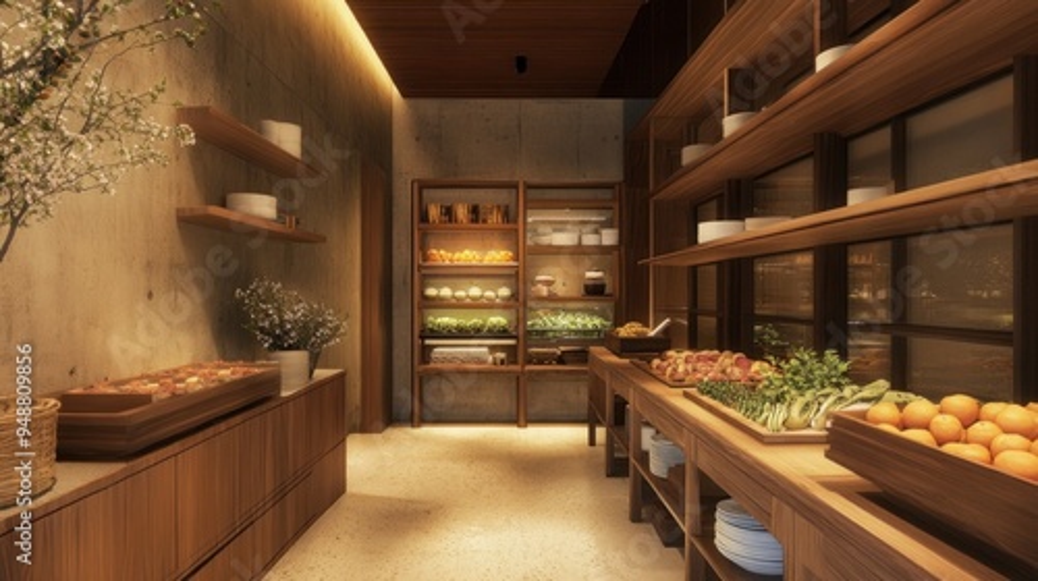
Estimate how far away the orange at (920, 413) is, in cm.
146.6
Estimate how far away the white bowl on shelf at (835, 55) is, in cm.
207.6
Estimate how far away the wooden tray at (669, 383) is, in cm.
350.7
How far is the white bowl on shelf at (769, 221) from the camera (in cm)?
272.5
